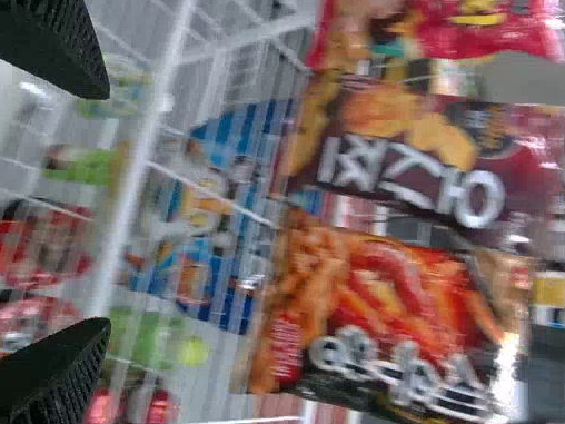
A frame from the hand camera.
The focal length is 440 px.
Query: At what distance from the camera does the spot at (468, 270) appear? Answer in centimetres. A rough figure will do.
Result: It's 34 cm away.
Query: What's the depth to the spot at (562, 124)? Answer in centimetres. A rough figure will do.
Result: Its depth is about 37 cm.
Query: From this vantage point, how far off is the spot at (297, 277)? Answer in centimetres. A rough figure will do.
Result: I'd say 35 cm.
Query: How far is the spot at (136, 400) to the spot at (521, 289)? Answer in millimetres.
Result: That's roughly 385 mm.
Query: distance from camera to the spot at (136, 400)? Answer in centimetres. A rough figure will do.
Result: Estimated at 46 cm.
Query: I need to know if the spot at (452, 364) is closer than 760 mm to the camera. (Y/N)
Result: Y
